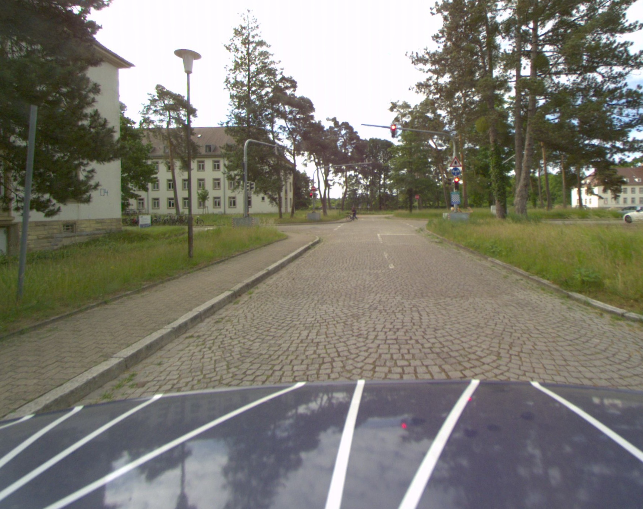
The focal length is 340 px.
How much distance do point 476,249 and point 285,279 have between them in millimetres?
6981

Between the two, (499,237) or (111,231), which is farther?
(111,231)

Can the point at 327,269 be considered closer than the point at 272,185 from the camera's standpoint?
Yes

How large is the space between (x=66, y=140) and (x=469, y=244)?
13.6 meters

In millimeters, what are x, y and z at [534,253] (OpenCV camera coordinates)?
(5472, -7, 8103)

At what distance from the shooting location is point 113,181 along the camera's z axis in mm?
24507

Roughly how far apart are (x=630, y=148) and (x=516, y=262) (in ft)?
59.0

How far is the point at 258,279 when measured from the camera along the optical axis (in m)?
8.32

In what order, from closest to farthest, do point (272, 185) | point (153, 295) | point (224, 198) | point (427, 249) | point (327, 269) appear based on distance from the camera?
point (153, 295) < point (327, 269) < point (427, 249) < point (272, 185) < point (224, 198)

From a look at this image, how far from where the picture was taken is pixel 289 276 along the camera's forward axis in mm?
9312

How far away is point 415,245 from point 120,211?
21.3 m

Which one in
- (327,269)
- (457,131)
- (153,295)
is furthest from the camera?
(457,131)

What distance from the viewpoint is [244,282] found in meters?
8.01

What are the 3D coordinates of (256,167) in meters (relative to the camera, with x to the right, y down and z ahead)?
(-6.66, -9.15, 35.86)

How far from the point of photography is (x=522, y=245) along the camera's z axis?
29.9 feet

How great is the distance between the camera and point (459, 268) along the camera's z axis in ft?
29.7

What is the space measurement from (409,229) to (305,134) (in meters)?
21.7

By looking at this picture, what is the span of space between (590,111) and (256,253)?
54.8 feet

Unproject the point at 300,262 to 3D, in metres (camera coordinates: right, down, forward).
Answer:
(-0.63, 0.24, 11.59)

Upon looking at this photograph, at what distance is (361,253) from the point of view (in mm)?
12198

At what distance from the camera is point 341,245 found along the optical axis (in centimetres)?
1545

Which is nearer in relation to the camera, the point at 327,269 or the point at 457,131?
the point at 327,269

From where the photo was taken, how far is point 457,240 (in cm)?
1407
